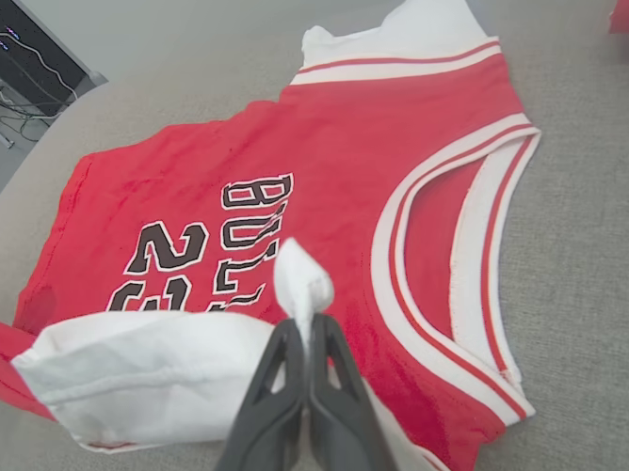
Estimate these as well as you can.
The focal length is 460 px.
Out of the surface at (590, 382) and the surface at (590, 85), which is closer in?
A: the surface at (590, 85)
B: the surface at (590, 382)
B
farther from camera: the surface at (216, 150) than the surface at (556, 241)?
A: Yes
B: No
A
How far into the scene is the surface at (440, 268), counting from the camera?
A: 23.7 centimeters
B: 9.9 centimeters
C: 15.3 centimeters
A
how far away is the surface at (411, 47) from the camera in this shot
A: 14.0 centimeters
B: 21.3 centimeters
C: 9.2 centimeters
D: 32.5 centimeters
D
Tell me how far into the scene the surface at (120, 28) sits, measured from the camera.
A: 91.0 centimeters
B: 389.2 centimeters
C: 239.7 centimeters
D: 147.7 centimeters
A
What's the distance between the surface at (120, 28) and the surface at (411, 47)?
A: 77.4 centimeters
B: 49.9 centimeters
A
